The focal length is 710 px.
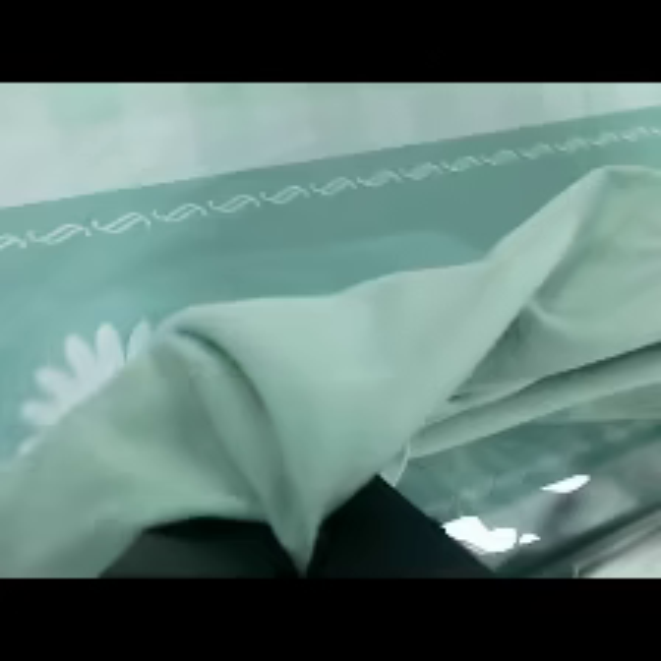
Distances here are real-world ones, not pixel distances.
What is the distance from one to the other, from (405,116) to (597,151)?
0.172m

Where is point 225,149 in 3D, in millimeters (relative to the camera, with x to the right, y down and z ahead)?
(-50, -117, 431)

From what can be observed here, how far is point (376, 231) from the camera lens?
47.1 centimetres

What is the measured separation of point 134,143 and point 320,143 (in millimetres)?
119

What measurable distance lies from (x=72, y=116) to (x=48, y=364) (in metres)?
0.139

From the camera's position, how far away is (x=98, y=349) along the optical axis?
1.299ft

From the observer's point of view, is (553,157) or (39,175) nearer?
(39,175)

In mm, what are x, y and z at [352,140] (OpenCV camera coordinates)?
(29, -133, 466)

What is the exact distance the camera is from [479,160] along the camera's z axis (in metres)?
0.506

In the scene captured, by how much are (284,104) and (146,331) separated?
16.9 centimetres

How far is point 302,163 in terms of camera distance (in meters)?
0.451

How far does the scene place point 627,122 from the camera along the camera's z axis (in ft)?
1.839

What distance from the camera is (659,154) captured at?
575 millimetres

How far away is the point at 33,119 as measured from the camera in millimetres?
387

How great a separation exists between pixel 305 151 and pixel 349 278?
8.6cm

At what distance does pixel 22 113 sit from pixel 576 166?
0.393 m

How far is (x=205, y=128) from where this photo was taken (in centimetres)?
42.6

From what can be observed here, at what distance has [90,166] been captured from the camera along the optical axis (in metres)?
0.398

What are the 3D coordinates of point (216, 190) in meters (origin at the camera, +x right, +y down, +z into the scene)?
(-0.055, -0.092, 0.428)
